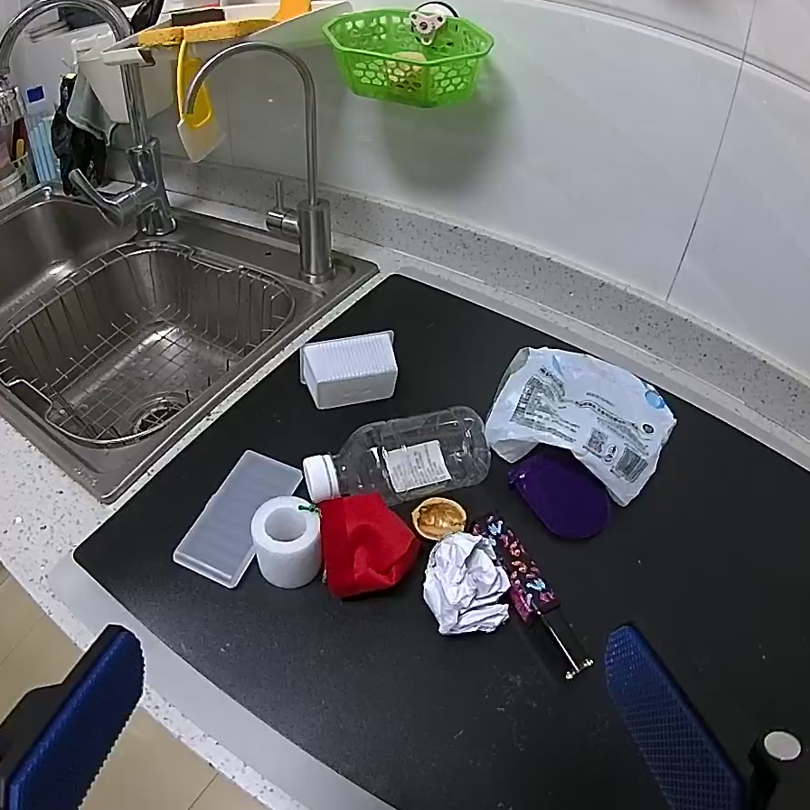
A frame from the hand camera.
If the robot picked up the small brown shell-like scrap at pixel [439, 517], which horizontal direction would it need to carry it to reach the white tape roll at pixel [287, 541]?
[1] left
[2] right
[1] left
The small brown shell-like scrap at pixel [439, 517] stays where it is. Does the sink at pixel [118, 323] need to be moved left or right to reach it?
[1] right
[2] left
[1] right
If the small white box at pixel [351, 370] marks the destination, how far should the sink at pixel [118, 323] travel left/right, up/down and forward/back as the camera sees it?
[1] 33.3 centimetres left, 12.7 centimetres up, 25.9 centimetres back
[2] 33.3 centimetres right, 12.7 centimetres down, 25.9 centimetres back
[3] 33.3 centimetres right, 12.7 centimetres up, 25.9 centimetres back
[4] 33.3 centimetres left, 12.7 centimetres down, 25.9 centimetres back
[2] 33.3 centimetres right, 12.7 centimetres down, 25.9 centimetres back
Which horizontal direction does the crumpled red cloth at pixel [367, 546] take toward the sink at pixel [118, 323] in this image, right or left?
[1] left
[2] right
[1] left
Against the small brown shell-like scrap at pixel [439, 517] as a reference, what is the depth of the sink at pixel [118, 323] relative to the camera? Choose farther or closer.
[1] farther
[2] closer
[1] farther
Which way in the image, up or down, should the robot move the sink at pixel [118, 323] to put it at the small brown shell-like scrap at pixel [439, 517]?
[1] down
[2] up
[1] down
